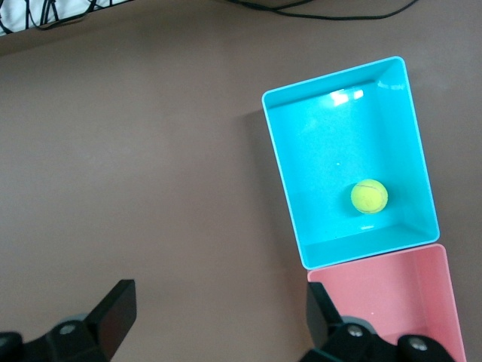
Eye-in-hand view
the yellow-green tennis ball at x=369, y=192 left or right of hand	Right
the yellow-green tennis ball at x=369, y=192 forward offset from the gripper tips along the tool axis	37.3 cm
